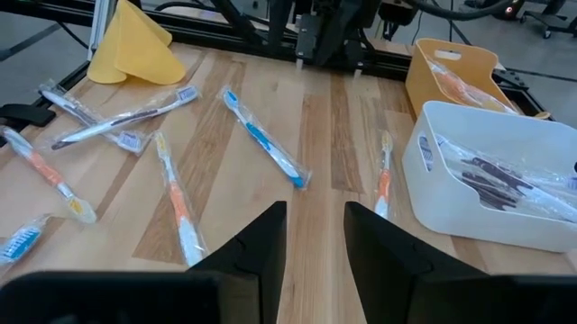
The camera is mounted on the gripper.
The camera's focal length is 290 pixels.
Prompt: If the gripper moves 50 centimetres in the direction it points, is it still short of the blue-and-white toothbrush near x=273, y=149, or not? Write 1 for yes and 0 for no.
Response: 0

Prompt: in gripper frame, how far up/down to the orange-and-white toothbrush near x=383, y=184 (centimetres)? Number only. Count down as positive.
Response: 9.0

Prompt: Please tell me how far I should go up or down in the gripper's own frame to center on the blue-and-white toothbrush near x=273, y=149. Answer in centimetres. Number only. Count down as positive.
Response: 5.4

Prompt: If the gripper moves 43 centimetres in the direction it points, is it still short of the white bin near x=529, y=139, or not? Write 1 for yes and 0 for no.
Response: 0

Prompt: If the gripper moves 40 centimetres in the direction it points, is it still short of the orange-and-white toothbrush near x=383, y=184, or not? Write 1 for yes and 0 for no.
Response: 0

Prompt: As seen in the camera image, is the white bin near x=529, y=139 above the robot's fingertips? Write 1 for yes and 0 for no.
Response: 1

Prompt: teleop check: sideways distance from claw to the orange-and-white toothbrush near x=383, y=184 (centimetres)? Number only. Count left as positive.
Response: -10.2

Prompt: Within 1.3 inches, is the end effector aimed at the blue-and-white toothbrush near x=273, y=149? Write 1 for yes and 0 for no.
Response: 0

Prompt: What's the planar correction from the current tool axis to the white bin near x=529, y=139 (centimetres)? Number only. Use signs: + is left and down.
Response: [-28.8, 4.4]

